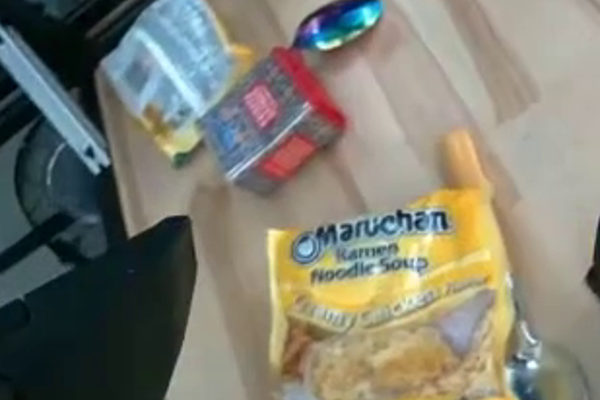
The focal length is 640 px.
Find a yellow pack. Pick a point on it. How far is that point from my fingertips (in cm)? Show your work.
Where the fingertips would meet: pixel (413, 250), depth ~ 10.9 cm
Yellow pack: pixel (391, 292), depth ~ 33.6 cm
Forward = object depth - fingertip depth = 33.6 - 10.9 = 22.7 cm
Right of the fingertips ~ 1.0 cm
Down from the fingertips ~ 6.1 cm
Straight-line distance = sqrt(forward**2 + right**2 + down**2) = sqrt(22.7**2 + 1.0**2 + 6.1**2) = 23.5 cm
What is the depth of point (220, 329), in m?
0.424
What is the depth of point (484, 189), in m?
0.351
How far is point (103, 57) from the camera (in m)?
0.592
